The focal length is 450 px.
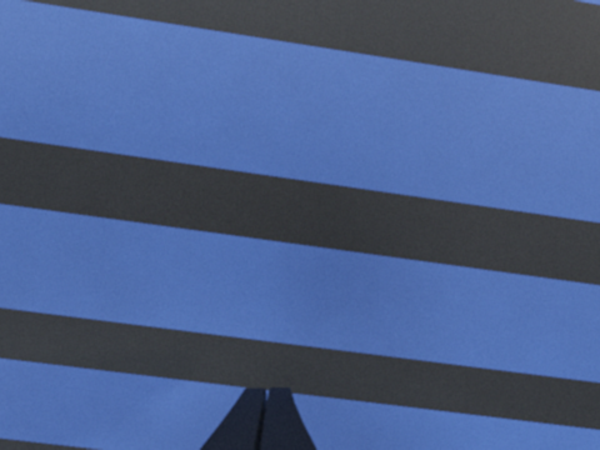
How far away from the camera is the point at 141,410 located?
16.1 centimetres

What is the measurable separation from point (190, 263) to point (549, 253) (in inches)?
4.31

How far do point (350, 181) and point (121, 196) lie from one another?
66 mm

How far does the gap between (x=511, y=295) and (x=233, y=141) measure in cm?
9.8

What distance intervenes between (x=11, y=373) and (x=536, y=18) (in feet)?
0.63

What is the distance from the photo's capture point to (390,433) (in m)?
0.16

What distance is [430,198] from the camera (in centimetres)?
13.1

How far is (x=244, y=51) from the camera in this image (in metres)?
0.12

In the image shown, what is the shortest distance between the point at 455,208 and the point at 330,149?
41 millimetres

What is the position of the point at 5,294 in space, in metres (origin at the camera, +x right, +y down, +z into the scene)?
(-0.093, 0.022, 0.145)

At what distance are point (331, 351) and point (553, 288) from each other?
0.07 metres

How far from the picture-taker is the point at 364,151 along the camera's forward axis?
12.7cm

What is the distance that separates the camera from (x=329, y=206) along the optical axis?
13.3cm

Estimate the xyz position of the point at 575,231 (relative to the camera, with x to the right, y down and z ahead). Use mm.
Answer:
(82, 2, 135)

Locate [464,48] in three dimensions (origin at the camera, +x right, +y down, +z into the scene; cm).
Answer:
(4.3, -4.6, 11.7)

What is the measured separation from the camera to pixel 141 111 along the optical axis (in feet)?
0.41

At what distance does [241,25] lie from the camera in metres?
0.12

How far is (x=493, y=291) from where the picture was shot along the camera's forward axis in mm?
142
